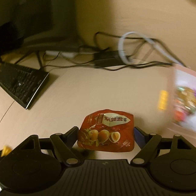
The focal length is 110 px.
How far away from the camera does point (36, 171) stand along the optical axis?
0.145 feet

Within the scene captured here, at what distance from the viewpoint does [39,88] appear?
1.026 feet

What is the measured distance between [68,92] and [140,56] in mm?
266

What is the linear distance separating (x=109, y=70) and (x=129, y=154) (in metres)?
0.254

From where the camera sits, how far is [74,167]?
0.052 metres

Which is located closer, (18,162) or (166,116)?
(18,162)

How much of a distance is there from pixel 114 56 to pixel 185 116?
26.6cm

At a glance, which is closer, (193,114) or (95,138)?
(95,138)

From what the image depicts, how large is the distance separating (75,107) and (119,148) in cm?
19.0

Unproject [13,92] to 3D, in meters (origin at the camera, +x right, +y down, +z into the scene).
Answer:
(-0.301, -0.024, 0.314)

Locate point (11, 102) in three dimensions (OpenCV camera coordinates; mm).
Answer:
(-322, 11, 323)

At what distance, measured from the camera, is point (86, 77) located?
1.108 feet

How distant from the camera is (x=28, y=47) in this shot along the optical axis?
350mm

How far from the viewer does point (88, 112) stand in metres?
0.264

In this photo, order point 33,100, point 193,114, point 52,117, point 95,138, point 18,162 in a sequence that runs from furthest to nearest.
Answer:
point 33,100, point 52,117, point 193,114, point 95,138, point 18,162

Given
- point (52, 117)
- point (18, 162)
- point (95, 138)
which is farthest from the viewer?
point (52, 117)

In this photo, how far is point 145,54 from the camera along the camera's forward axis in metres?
0.339

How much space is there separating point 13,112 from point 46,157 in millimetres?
346

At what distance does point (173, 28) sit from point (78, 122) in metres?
0.367

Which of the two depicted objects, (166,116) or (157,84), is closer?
(166,116)

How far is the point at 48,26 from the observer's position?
24.6 centimetres

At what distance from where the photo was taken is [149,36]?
283 mm

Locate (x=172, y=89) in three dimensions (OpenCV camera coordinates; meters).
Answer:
(0.164, -0.020, 0.207)
